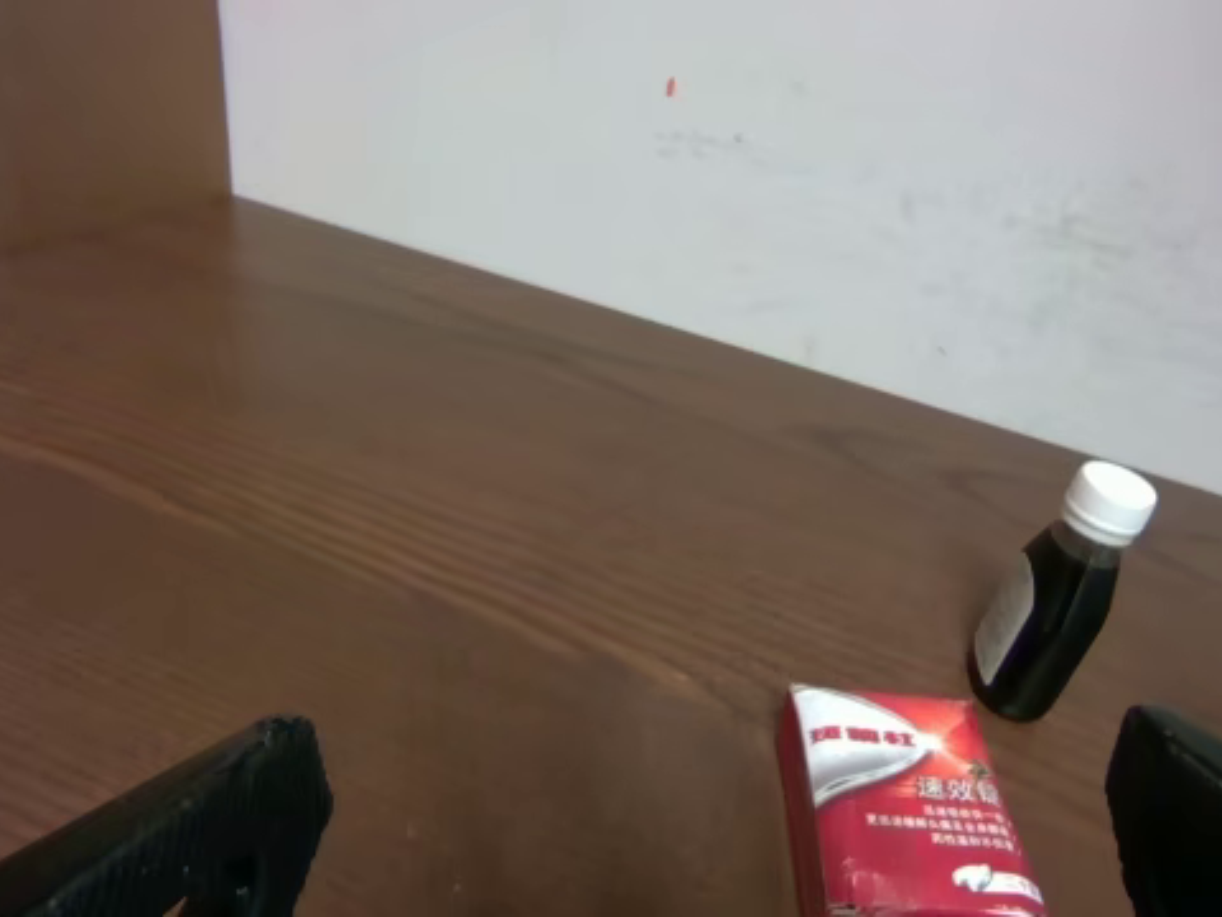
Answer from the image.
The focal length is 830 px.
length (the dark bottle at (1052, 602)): 11cm
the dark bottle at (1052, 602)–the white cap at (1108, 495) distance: 5cm
